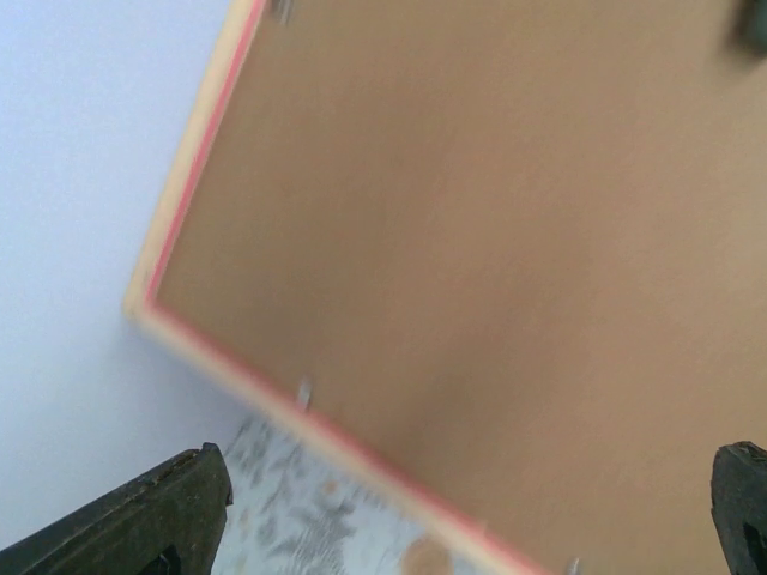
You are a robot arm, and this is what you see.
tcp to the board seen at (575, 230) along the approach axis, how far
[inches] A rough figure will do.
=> About 7 inches
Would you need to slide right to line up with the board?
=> Yep
